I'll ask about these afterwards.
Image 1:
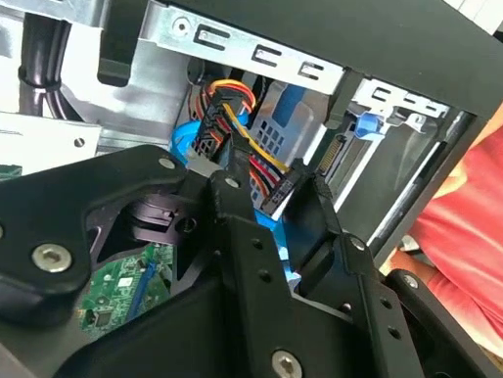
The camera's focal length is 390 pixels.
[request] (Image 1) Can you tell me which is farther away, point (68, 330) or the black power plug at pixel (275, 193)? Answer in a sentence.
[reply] It's the black power plug at pixel (275, 193).
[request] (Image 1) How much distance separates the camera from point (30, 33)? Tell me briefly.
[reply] Approximately 11.7cm.
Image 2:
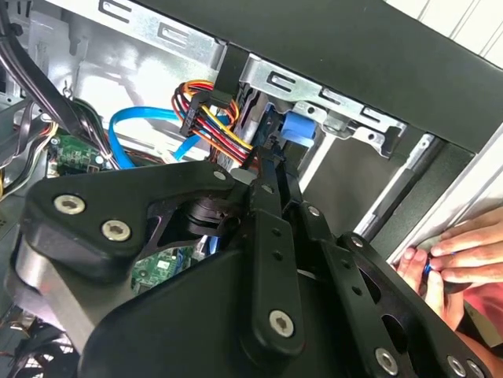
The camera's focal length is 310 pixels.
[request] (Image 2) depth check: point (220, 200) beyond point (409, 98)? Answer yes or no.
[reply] no
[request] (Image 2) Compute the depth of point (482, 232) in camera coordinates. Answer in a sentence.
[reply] The depth is 37.2cm.
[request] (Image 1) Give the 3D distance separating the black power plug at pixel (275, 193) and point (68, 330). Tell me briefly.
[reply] About 9.7cm apart.
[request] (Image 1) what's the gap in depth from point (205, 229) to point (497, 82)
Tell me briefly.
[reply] By about 10.3cm.
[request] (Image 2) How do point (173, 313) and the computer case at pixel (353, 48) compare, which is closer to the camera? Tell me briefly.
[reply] Point (173, 313), by the look of it.
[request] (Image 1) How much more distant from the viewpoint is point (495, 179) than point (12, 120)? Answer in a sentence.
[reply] The gap is 59.1cm.
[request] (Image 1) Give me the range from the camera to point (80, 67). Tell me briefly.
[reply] Roughly 26.4cm from the viewpoint.
